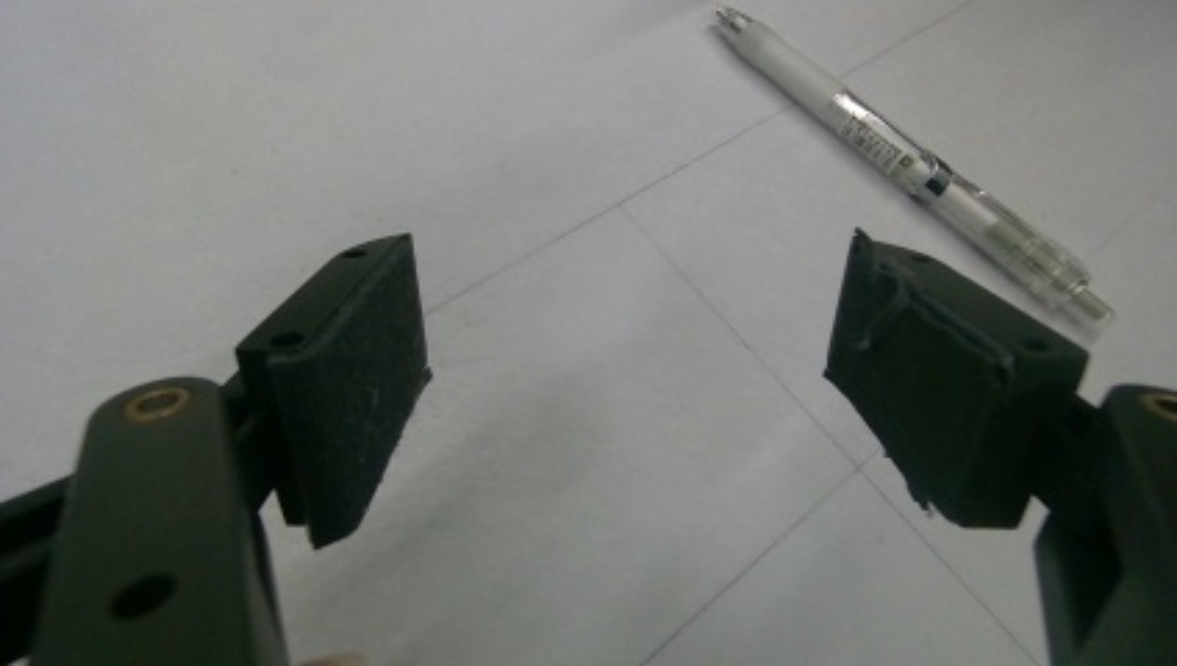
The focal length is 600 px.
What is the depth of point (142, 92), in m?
0.174
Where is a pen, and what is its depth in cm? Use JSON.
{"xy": [1045, 267], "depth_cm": 16.5}
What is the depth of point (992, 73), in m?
0.204
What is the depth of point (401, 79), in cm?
18.5
